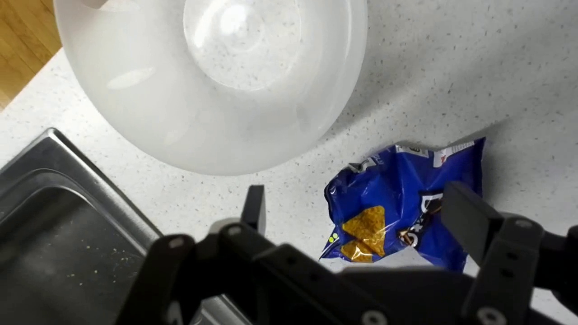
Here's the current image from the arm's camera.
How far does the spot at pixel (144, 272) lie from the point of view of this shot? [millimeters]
Its depth is about 95 millimeters.
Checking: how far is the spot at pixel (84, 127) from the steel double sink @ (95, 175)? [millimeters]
Best guess: 54 millimeters.
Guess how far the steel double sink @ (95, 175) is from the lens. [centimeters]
Somewhere near 36.4 centimeters.
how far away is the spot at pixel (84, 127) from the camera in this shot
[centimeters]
Close to 34.4 centimeters.
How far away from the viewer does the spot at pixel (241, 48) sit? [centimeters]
That's 29.1 centimeters.
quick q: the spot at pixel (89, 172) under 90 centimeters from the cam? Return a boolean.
True
